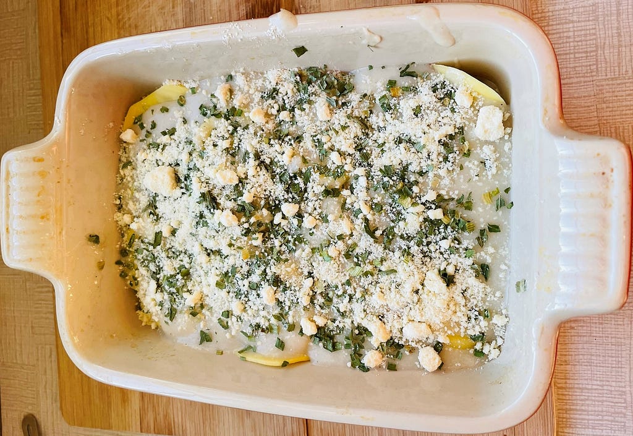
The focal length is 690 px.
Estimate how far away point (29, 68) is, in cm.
33.9
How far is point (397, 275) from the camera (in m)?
0.30
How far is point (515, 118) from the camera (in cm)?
28.9
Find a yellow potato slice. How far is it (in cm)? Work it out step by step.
Position in the image: (468, 82)
Edges: (431, 64), (505, 102)
Apparent size = √((505 − 431)² + (102 − 64)²) = 83 px
Physical size ≈ 3.5 cm
Depth = focal length × physical size ÷ apparent size = 690 × 3.5 ÷ 83 = 29.1 cm
